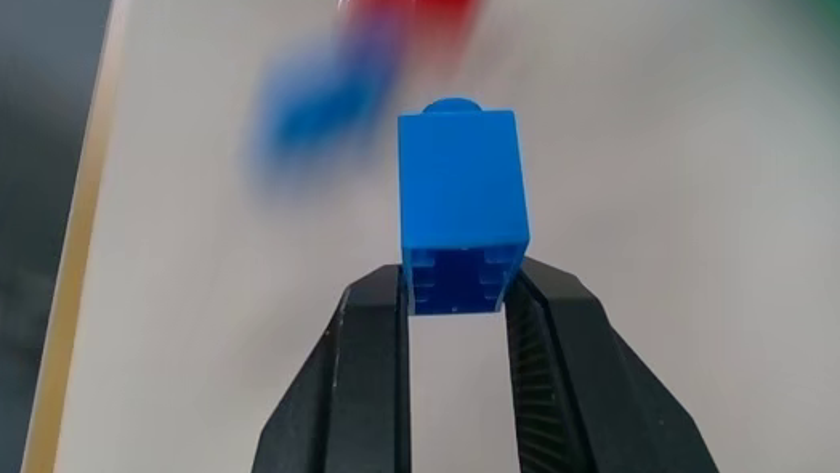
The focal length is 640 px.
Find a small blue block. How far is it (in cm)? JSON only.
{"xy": [464, 206], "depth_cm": 8.6}
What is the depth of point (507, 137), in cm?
9.3
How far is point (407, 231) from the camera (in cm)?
8.1
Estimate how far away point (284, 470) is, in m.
0.060
